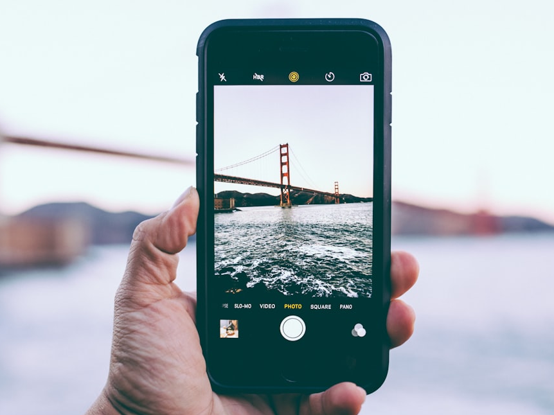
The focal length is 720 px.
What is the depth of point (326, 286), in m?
0.27
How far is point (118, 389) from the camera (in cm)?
27.1
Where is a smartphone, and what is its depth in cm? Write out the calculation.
Position in the image: (294, 204)
Edge pixels: (294, 22), (294, 390)
Span in the image = 390 - 22 = 368 px
True span ≈ 14.1 cm
Distance from the camera = focal length · true span / span in the image = 720 · 14.1 / 368 = 27.6 cm
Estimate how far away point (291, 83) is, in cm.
27.8
